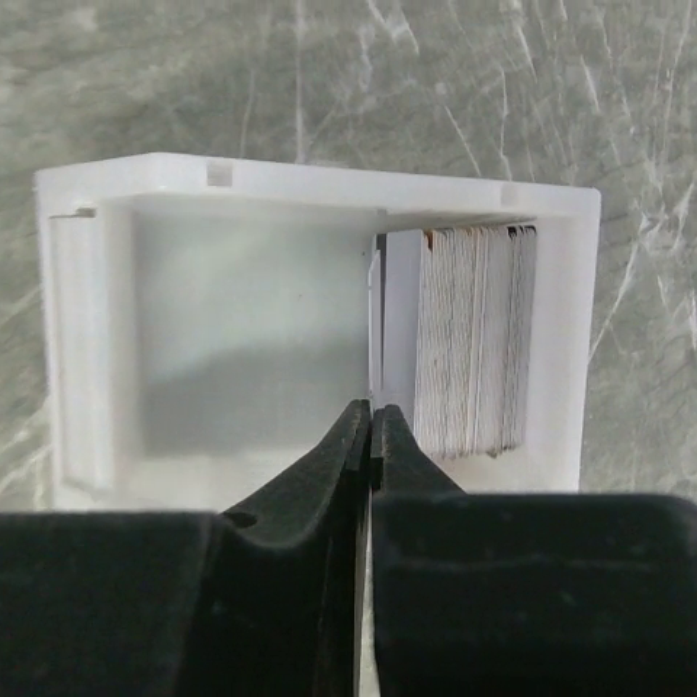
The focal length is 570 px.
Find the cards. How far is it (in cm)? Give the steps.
Location: (474, 341)
Edge pixels: (468, 455), (479, 227)
Apparent span = √((479 - 468)² + (455 - 227)²) = 228 px
True span ≈ 8.5 cm
Depth = focal length · true span / apparent span = 570 · 8.5 / 228 = 21.2 cm
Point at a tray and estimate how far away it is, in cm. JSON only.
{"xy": [312, 180], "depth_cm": 17.6}
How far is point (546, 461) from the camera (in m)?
0.22
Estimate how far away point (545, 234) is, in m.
0.21
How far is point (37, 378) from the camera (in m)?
0.22
